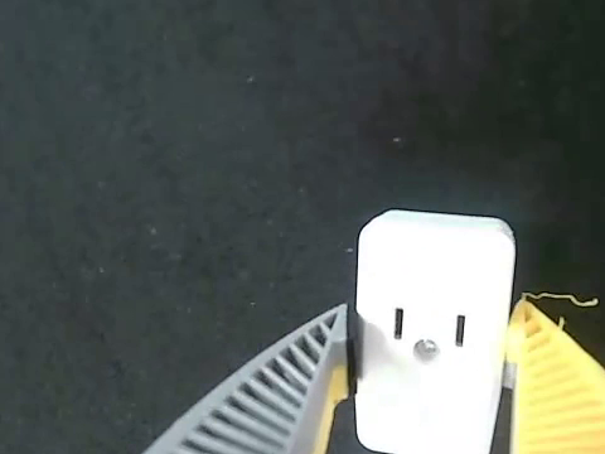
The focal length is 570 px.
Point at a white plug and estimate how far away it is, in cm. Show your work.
Location: (436, 273)
Edge pixels: (361, 344), (503, 355)
Size in pixels = √((503 - 361)² + (355 - 344)²) = 142 px
Real size ≈ 2.9 cm
Distance = focal length · real size / size in pixels = 570 · 2.9 / 142 = 11.6 cm
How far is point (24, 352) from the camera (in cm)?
17.1
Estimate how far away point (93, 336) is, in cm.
16.6
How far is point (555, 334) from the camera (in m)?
0.113
